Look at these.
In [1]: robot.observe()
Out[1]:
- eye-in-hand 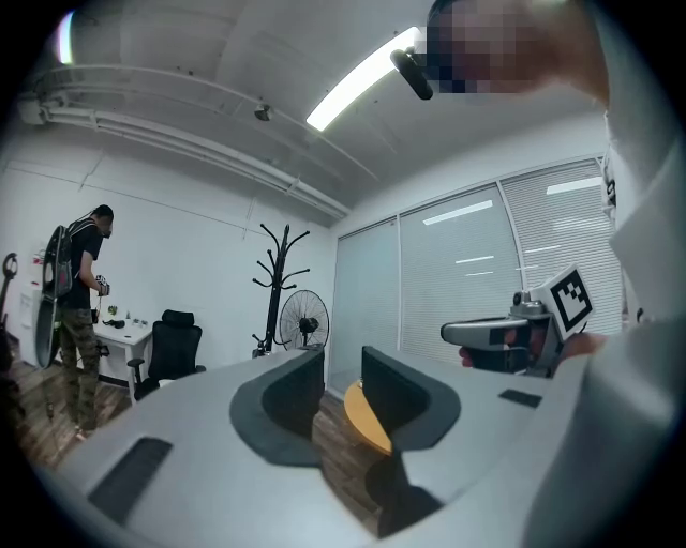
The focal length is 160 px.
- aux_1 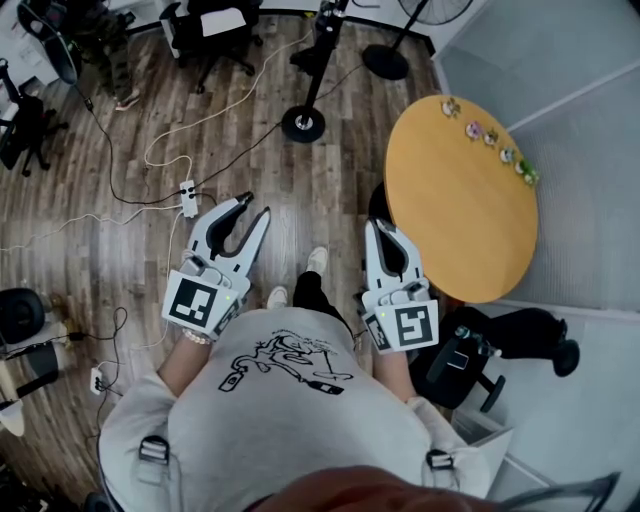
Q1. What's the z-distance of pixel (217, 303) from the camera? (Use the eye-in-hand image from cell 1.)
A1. 160 cm

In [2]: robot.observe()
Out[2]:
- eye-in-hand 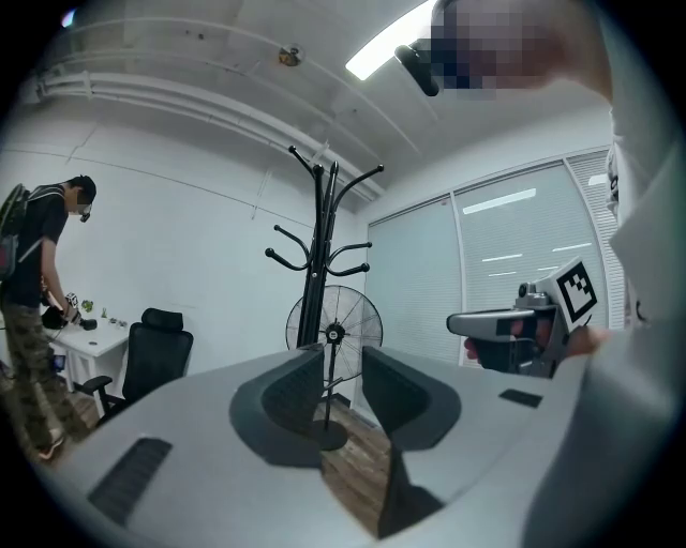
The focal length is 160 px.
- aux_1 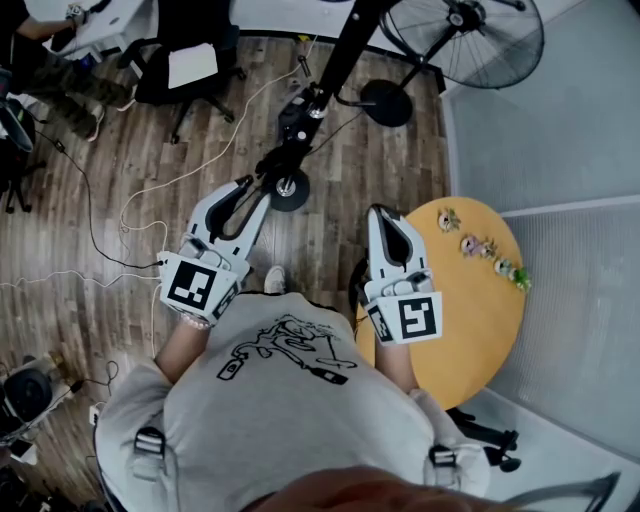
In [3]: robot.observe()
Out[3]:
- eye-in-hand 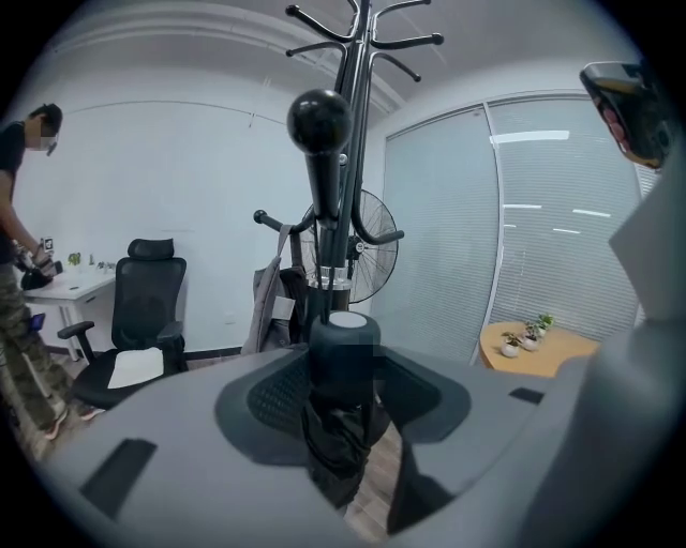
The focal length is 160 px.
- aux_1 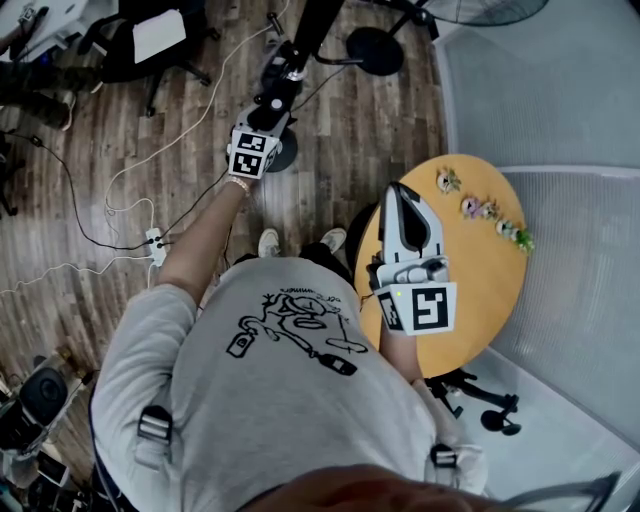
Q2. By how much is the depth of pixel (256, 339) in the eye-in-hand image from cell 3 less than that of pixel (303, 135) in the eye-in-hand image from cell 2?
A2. 107 cm

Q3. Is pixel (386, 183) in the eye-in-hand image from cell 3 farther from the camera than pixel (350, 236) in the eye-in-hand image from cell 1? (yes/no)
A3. no

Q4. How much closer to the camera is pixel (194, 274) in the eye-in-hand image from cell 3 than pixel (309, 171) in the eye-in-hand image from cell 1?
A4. 144 cm

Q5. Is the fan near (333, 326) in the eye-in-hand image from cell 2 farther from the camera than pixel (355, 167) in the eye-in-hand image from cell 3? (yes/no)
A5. yes

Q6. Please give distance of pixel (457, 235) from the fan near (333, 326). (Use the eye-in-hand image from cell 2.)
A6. 130 cm

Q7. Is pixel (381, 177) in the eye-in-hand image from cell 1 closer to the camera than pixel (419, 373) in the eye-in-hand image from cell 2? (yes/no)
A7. no

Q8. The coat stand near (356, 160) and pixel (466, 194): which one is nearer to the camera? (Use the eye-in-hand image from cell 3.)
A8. the coat stand near (356, 160)

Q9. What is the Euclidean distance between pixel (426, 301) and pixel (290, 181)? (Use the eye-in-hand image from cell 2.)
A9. 202 cm

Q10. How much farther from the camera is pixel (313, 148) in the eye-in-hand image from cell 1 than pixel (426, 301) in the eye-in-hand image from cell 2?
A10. 78 cm

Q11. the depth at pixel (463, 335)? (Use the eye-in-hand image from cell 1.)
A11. 16 cm

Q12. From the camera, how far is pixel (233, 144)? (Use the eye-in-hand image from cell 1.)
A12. 161 cm

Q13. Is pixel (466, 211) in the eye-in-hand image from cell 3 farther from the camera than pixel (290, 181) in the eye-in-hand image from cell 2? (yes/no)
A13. no

